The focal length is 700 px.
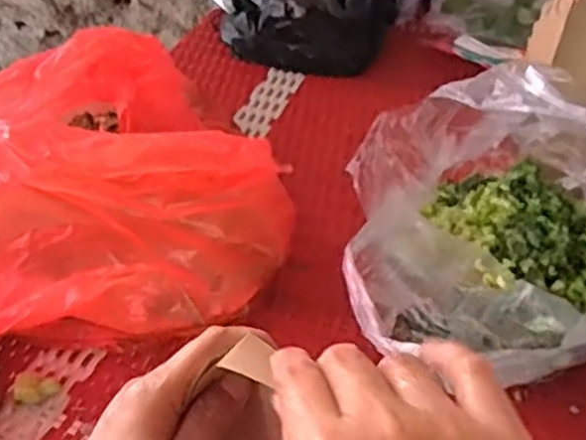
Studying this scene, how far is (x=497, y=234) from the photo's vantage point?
0.541 meters

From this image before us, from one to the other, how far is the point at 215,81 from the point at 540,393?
20.26 inches

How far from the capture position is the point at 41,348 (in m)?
0.517

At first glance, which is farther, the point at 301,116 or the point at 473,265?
the point at 301,116

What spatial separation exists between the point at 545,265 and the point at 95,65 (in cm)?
38.3

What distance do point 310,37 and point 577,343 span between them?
1.675 ft

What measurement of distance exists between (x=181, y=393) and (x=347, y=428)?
3.81 inches

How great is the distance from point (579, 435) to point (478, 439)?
0.318 m

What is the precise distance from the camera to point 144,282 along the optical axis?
1.595ft

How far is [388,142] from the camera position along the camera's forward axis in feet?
1.752

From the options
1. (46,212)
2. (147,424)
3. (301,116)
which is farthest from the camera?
(301,116)

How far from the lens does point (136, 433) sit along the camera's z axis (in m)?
0.287

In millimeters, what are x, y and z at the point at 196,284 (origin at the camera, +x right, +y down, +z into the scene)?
(-72, 47, 509)

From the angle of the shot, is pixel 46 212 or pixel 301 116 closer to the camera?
pixel 46 212

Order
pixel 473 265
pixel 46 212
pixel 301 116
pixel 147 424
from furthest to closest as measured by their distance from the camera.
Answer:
pixel 301 116 > pixel 473 265 > pixel 46 212 > pixel 147 424

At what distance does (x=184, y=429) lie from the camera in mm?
298

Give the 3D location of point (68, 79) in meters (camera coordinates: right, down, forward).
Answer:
(-0.192, -0.120, 0.574)

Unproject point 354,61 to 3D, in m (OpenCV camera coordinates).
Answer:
(0.069, -0.194, 0.885)

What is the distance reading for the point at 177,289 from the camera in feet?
1.628

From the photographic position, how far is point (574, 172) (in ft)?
1.975

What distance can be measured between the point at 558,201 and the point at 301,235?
20.2 centimetres

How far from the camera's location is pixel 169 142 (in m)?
0.471
